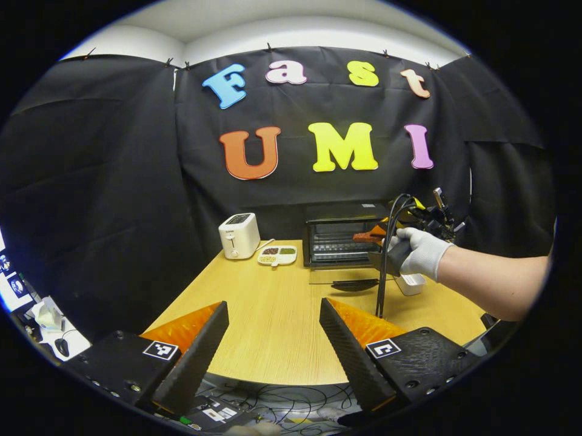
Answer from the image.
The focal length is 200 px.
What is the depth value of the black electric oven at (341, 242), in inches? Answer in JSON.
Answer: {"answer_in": 28.6}
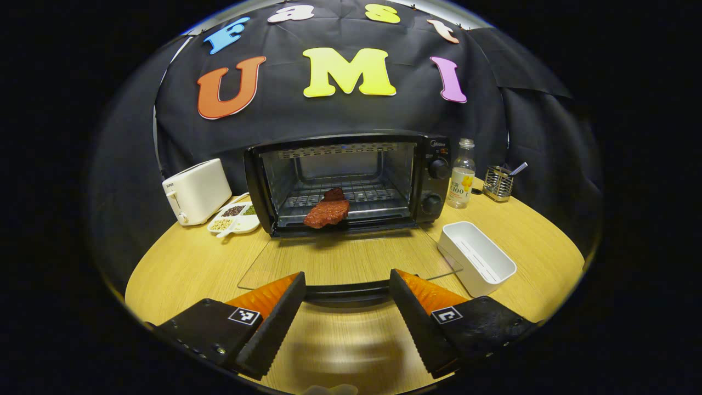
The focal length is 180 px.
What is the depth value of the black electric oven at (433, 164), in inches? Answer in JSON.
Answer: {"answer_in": 9.5}
